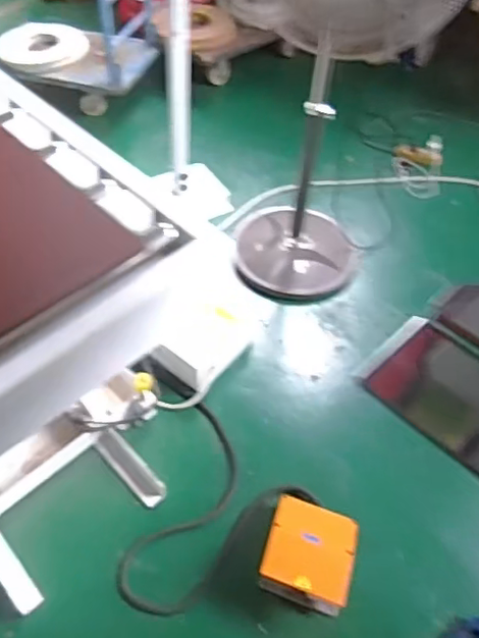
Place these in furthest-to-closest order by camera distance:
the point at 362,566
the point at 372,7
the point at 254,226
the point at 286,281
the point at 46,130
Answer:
the point at 254,226, the point at 286,281, the point at 362,566, the point at 372,7, the point at 46,130

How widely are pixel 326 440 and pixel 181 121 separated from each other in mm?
1102

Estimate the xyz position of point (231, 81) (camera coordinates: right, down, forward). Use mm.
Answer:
(-34, -1085, 2744)

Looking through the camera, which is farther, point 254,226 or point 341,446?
point 254,226

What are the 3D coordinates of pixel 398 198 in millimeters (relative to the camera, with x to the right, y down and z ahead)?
(615, -479, 2466)

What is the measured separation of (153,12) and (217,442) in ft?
6.18

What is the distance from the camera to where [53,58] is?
2.55 metres

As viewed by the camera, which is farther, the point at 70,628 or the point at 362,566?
the point at 362,566

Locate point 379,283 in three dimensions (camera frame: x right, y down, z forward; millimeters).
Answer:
(456, -124, 2107)

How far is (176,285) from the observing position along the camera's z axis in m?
1.83

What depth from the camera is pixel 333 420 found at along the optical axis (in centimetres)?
173.0

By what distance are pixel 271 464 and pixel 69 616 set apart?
624 millimetres

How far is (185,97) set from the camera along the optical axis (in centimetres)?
193.5

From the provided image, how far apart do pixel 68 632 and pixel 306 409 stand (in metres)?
0.80

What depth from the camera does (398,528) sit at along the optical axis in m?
1.59

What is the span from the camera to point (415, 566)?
5.138ft

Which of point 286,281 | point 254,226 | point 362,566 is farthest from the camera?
point 254,226

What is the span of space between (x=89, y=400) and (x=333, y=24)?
1.15 metres

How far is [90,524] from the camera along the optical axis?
1.53m

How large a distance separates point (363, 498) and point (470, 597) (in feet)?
0.99

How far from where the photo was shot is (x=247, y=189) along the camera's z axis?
255.1 centimetres

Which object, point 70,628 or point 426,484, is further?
point 426,484

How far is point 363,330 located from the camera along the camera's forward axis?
6.627ft
